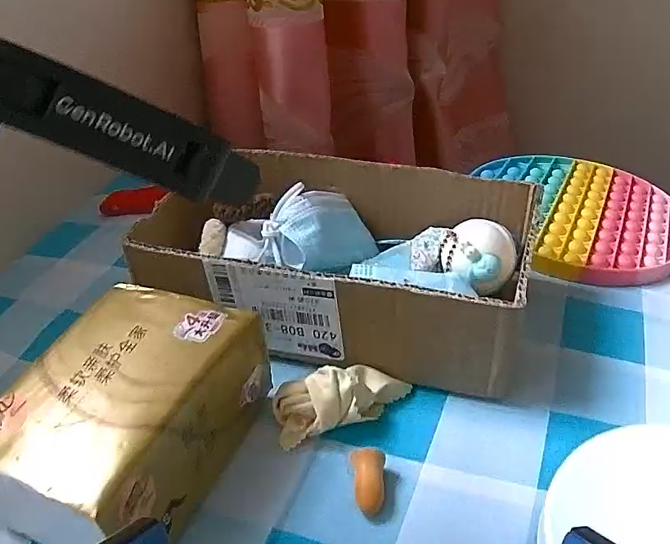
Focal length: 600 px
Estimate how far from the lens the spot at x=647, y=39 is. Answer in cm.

Approximately 94.7 centimetres.

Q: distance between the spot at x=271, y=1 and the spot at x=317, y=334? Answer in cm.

roughly 37.0 centimetres

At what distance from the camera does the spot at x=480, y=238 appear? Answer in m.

Somewhere near 0.351 metres.

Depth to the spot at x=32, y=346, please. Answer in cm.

Roughly 38.4 centimetres.

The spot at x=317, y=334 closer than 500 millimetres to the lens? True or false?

True.

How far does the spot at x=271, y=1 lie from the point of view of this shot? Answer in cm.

Depth: 54.4 centimetres.

